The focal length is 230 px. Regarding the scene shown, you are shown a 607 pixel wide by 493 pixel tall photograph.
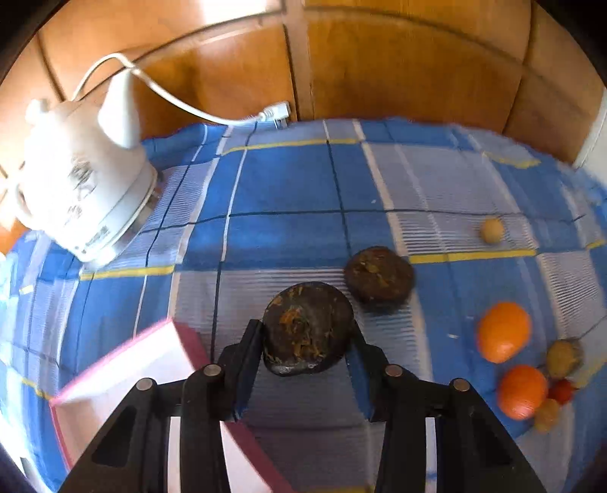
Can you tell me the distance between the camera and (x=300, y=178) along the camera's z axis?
20.3 centimetres

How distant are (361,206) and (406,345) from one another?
4.47 inches

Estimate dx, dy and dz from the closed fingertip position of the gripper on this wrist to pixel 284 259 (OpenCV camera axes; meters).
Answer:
(-0.012, -0.038, 0.032)

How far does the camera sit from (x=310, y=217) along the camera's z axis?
18.0 cm

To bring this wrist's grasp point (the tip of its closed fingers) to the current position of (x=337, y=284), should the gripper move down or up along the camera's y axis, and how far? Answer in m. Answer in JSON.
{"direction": "up", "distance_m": 0.021}

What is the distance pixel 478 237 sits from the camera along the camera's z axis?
16.2 centimetres

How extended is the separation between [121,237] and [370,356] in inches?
9.46

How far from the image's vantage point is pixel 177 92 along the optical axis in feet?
0.716

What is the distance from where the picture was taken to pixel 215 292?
0.153m

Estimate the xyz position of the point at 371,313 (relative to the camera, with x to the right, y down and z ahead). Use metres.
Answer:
(0.044, 0.031, 0.141)

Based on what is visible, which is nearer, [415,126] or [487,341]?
[487,341]

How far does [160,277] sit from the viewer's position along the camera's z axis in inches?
6.43

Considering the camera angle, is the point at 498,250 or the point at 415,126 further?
the point at 415,126

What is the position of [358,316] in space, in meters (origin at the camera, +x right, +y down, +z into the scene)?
(0.035, 0.033, 0.141)

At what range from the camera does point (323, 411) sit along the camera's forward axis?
11.3 cm

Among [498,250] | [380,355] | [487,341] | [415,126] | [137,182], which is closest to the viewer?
[380,355]

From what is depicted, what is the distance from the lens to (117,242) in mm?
181

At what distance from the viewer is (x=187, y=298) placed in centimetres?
15.2

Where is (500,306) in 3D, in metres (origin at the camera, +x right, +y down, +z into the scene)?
(0.127, 0.027, 0.108)

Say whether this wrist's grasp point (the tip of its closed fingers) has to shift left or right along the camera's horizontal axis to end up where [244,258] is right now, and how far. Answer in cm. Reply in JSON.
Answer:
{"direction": "left", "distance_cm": 4.1}

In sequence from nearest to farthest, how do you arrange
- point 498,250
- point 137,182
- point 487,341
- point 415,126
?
1. point 487,341
2. point 498,250
3. point 137,182
4. point 415,126

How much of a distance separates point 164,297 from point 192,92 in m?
0.269

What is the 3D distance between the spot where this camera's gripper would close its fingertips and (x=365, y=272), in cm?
4.8

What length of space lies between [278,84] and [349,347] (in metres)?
0.307

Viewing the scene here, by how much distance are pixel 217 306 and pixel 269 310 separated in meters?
0.054

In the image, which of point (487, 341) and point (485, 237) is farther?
point (485, 237)

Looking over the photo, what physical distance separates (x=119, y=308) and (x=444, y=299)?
0.855 feet
